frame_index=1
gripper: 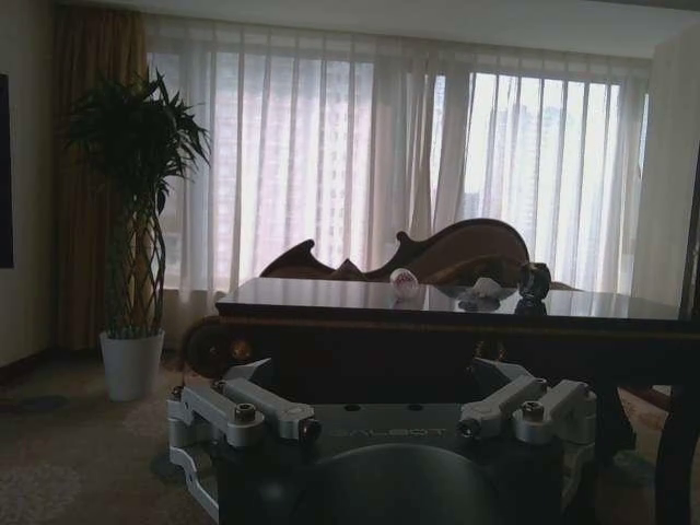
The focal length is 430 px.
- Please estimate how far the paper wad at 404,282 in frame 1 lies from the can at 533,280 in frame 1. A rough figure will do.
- 1 ft
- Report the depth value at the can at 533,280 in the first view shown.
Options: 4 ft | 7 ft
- 4 ft
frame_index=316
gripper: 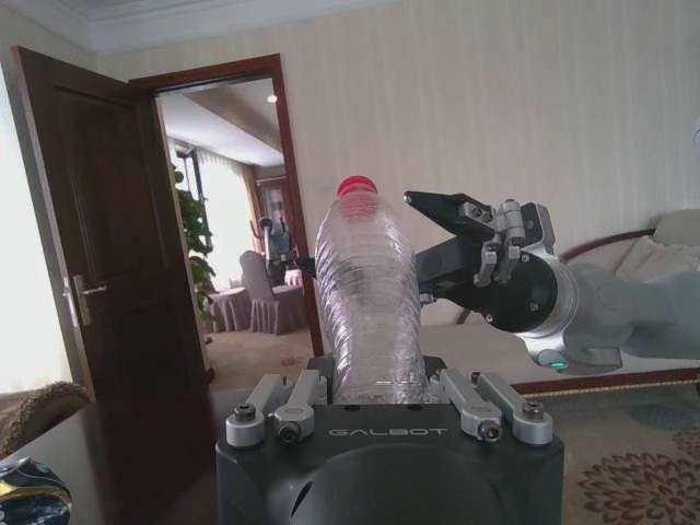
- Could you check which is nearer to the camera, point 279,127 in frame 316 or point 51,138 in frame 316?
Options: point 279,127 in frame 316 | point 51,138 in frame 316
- point 51,138 in frame 316
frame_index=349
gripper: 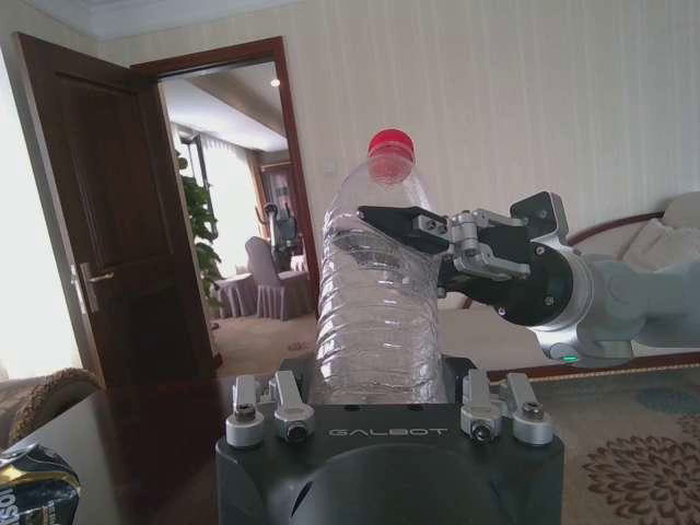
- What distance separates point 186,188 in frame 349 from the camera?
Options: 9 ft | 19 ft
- 9 ft
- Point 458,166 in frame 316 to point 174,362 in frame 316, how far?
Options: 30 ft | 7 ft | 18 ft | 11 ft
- 7 ft
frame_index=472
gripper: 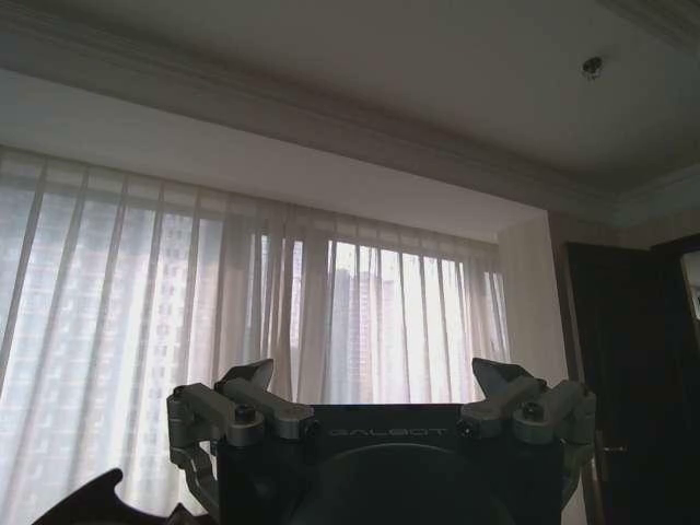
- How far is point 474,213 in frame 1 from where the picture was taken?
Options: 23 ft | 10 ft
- 10 ft
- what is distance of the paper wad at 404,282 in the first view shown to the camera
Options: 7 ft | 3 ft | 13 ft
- 3 ft
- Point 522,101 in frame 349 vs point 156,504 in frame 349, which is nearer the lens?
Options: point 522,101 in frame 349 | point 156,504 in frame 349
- point 156,504 in frame 349
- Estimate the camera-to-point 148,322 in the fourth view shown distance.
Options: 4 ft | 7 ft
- 7 ft
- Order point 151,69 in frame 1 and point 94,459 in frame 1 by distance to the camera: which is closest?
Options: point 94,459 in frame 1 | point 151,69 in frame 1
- point 94,459 in frame 1
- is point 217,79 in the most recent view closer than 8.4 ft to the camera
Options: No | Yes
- Yes
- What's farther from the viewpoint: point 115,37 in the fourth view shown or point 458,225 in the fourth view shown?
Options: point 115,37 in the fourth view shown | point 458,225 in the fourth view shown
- point 458,225 in the fourth view shown
